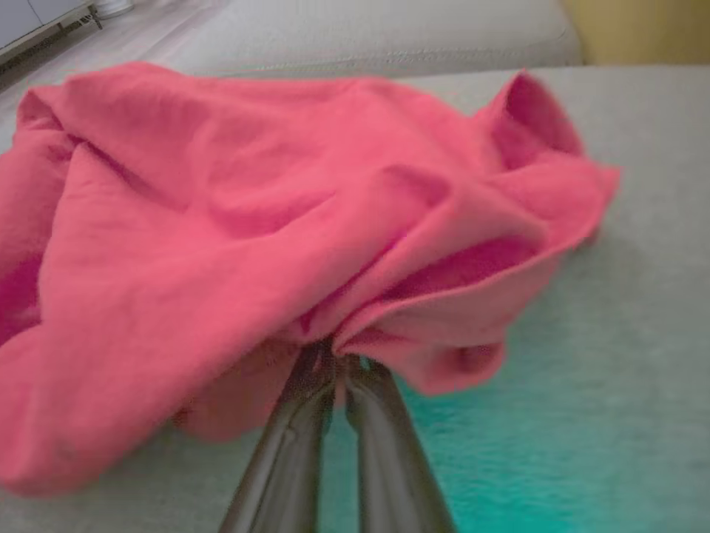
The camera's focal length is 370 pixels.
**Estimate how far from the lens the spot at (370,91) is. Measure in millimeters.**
Approximately 161 millimeters

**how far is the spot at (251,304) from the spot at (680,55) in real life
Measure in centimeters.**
Approximately 48.9 centimeters

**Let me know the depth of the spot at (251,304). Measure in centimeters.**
Approximately 7.6 centimeters

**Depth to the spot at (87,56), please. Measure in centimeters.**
Approximately 201.9 centimeters

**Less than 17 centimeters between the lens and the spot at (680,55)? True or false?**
False

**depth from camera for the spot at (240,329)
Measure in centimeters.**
Approximately 7.4 centimeters

